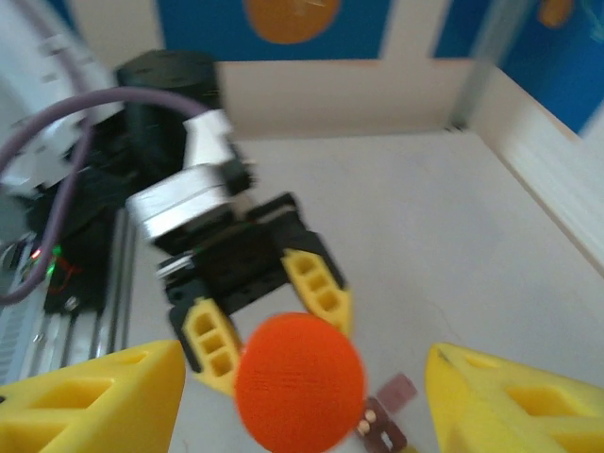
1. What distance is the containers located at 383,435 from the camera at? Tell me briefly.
Roughly 38.0 cm.
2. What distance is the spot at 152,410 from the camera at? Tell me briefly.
Roughly 7.6 cm.
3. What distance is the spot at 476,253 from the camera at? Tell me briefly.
Roughly 58.9 cm.
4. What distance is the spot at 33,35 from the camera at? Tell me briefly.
Roughly 26.1 cm.
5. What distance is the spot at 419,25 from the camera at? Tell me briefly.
Roughly 70.7 cm.
